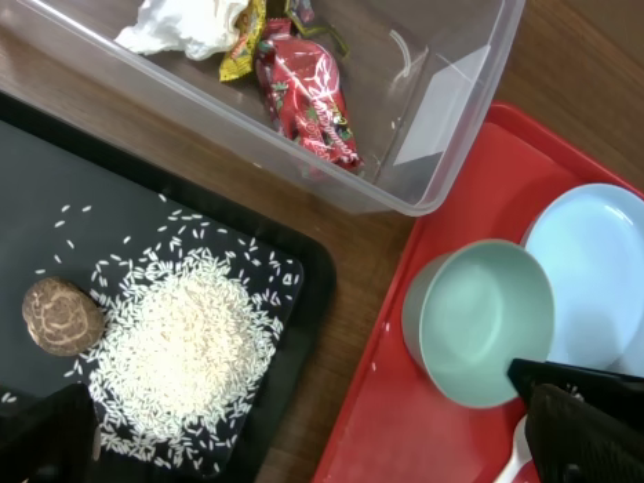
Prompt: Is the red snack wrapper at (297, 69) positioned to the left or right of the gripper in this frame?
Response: left

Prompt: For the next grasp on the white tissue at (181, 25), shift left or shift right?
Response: left

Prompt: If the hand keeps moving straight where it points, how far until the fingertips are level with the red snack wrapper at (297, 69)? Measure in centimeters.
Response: 25.0 cm

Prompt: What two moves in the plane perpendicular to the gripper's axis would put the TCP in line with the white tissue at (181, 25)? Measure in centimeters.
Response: 8.6 cm left / 7.6 cm up

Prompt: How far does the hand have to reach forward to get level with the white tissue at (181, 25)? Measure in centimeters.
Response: 24.9 cm

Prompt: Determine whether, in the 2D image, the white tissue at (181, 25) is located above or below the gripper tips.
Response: above

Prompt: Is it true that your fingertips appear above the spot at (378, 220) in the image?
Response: no

